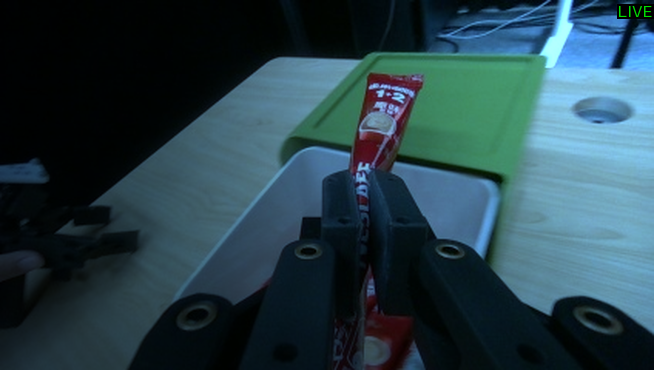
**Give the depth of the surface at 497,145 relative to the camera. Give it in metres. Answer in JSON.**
{"answer_m": 0.174}

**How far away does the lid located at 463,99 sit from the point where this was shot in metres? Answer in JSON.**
{"answer_m": 0.215}

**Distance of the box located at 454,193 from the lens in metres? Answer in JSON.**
{"answer_m": 0.190}

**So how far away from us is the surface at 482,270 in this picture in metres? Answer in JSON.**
{"answer_m": 0.065}

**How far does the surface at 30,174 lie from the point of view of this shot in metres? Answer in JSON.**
{"answer_m": 0.312}

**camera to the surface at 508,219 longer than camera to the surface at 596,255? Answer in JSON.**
{"answer": true}

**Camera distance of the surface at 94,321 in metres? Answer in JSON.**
{"answer_m": 0.325}

